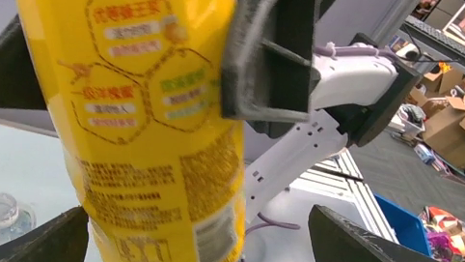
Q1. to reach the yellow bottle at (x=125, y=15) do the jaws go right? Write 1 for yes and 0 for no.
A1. 0

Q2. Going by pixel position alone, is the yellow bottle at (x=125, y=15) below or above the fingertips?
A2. above

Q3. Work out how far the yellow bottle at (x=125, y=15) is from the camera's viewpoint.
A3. 84 mm

